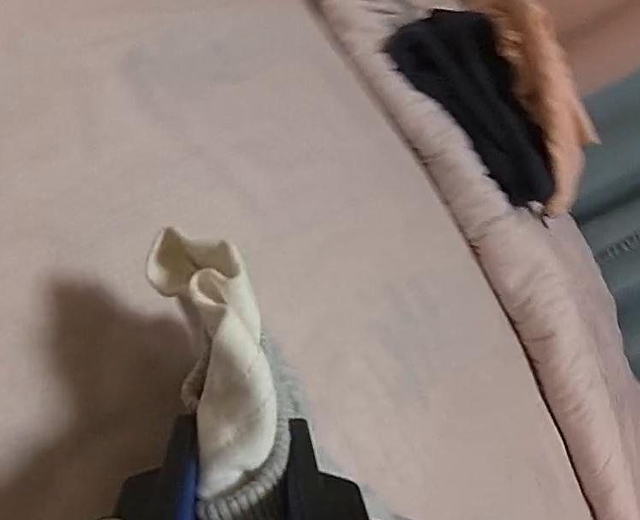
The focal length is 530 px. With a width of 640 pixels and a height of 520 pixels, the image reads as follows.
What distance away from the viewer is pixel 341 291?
0.33 m

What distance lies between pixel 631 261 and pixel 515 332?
0.86 metres

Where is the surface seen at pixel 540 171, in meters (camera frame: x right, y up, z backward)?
(0.269, 0.110, -0.596)

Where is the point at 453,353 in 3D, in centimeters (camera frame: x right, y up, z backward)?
(11.6, -7.8, -43.9)

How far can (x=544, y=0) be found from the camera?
1.15 metres

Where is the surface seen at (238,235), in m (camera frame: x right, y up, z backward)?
(-0.041, 0.013, -0.269)

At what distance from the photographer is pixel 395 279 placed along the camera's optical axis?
0.41 metres

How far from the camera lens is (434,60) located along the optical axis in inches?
22.58

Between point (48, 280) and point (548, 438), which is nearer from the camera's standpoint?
point (48, 280)

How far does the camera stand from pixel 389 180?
0.50m

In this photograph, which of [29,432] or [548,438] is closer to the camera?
[29,432]

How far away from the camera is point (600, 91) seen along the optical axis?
3.885 ft

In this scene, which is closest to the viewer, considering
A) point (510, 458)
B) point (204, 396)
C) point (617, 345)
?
point (204, 396)

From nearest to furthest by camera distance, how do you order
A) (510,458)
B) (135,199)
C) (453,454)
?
(135,199) → (453,454) → (510,458)

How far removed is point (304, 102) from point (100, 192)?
25.8 centimetres

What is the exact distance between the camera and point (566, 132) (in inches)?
23.23

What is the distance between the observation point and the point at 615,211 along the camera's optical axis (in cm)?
123.4

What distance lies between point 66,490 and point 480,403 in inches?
15.16

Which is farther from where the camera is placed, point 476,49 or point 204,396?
point 476,49

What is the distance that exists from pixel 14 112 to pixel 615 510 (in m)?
0.81

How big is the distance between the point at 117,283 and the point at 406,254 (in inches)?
11.75

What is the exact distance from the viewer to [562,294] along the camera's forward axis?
2.052 feet

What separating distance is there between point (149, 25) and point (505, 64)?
0.43 metres
